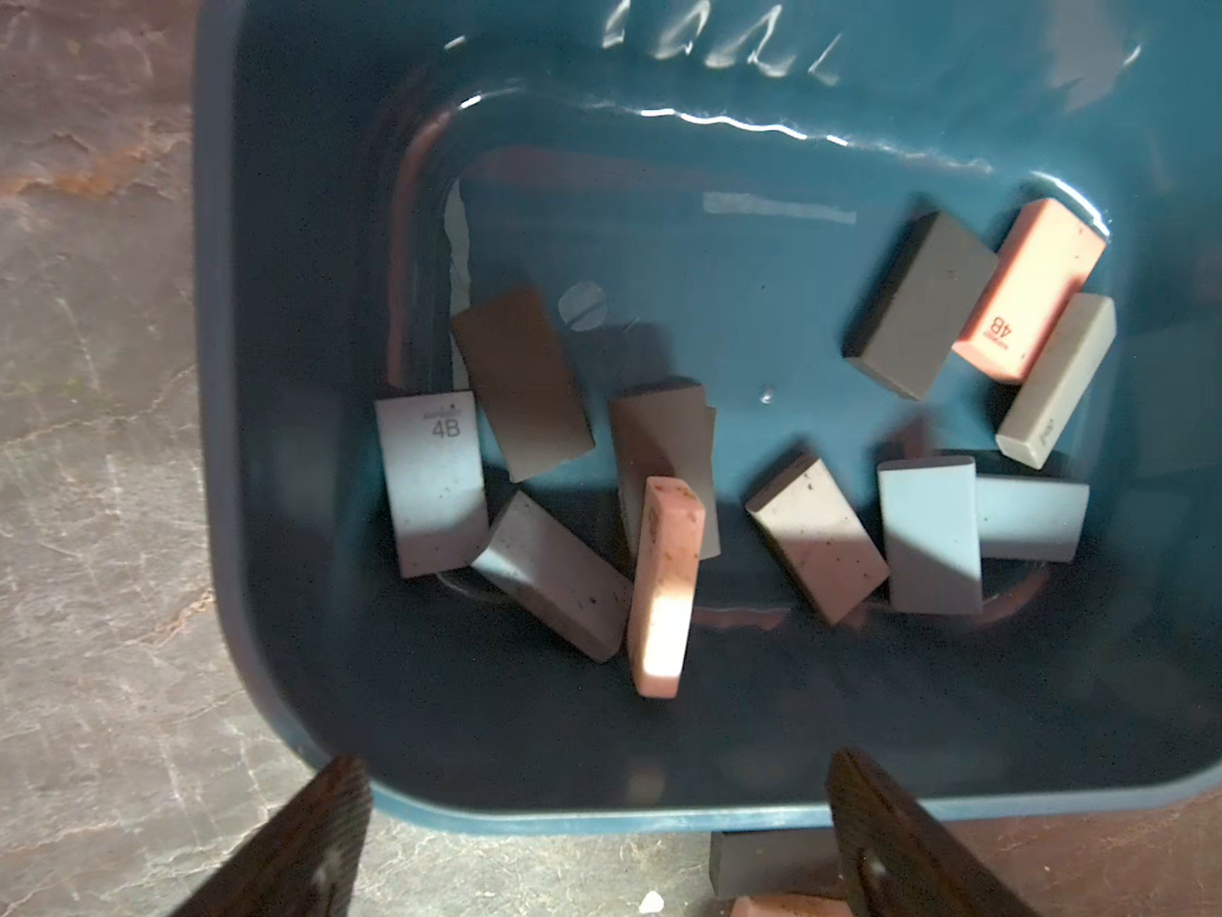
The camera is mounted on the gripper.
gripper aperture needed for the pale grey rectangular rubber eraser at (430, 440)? A gripper closing on the pale grey rectangular rubber eraser at (430, 440) needs an opening of about 2.4cm.
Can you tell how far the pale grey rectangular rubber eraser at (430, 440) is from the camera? The distance from the camera to the pale grey rectangular rubber eraser at (430, 440) is 13.9cm.
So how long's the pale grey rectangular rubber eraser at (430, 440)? Lengthwise, the pale grey rectangular rubber eraser at (430, 440) comes in at around 4.4cm.
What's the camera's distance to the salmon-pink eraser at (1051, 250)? The camera sees the salmon-pink eraser at (1051, 250) at a depth of 15.6cm.
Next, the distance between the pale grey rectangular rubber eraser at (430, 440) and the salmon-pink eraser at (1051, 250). A straight line from the pale grey rectangular rubber eraser at (430, 440) to the salmon-pink eraser at (1051, 250) would be 18.4cm long.
